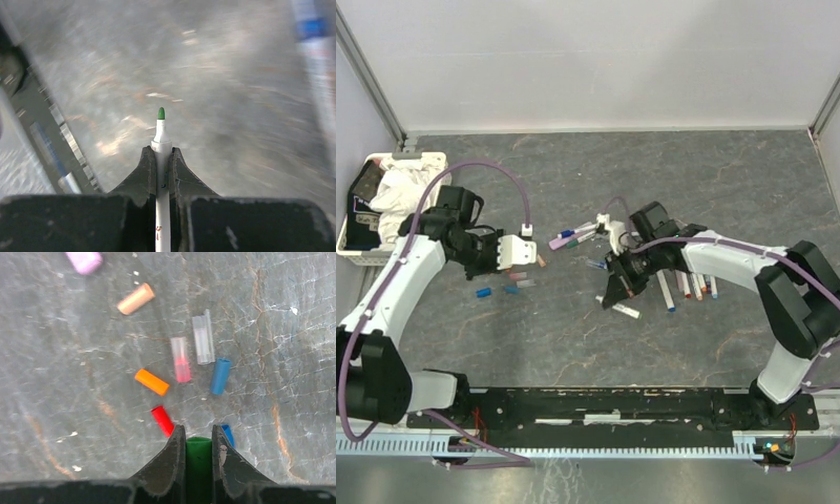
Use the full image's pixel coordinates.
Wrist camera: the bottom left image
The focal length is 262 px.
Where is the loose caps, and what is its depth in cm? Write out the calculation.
Location: (220, 376)
Endpoints: (215, 393), (225, 358)
Span in pixels = √((225 - 215)² + (393 - 358)²) = 36 px
Physical span ≈ 3.2 cm
Distance = focal length · physical span / span in pixels = 262 · 3.2 / 36 = 23.3 cm
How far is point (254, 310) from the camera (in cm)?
20.7
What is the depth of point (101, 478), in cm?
31.4
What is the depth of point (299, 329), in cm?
20.5
